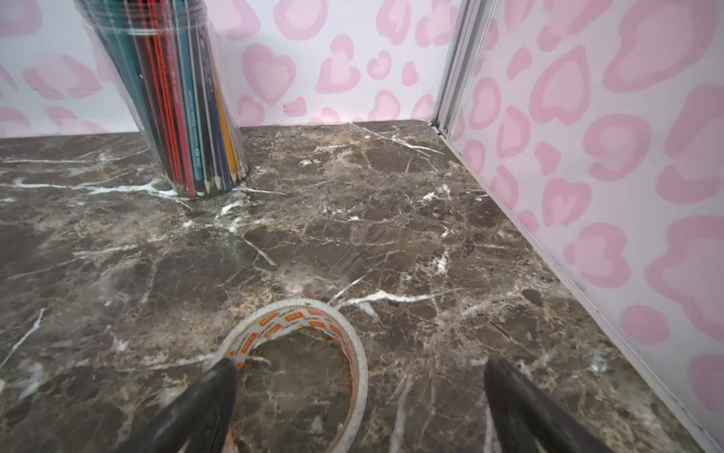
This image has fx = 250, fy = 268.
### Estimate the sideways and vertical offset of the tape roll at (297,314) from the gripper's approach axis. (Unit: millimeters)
To line the gripper up with the tape roll at (297,314) in its own frame, it should move 41 mm left and 40 mm down.

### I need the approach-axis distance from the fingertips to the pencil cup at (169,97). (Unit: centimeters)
Around 16.7 cm forward.

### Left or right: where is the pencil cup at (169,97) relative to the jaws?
The pencil cup at (169,97)? left.

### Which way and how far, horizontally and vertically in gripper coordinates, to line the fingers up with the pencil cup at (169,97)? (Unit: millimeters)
Move the gripper 151 mm left and 83 mm up.

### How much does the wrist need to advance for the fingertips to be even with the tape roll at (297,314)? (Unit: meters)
0.069 m from the fingertips.

